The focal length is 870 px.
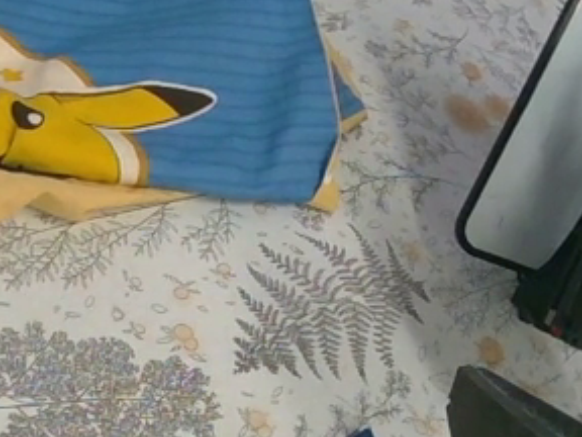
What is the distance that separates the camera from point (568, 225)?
571 millimetres

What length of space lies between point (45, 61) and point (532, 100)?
28.9 cm

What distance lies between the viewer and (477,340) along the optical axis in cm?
55.9

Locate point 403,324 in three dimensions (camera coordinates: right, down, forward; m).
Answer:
(0.067, 0.065, 0.536)

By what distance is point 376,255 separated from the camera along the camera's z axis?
558mm

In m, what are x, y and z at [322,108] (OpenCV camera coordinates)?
(0.018, -0.068, 0.553)

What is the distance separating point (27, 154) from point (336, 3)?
0.330m

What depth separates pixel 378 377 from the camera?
50.4 cm

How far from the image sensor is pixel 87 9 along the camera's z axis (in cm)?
54.3

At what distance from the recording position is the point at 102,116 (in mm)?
485

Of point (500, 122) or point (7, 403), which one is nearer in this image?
point (7, 403)

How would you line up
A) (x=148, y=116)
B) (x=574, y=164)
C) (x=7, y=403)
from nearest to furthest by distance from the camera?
(x=7, y=403) → (x=148, y=116) → (x=574, y=164)

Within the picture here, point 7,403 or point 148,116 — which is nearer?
point 7,403

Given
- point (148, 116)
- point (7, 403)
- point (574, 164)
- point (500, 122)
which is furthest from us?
point (500, 122)

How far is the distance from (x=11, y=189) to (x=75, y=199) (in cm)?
3.6

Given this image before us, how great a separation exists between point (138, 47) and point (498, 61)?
348 millimetres

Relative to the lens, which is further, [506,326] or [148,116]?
[506,326]

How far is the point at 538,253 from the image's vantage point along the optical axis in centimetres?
57.6

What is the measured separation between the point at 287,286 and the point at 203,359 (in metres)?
0.078

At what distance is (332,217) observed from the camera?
1.829ft

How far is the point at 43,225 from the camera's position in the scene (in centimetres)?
45.2

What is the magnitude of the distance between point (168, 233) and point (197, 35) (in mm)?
140

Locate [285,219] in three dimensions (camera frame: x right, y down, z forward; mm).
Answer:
(-4, 1, 538)
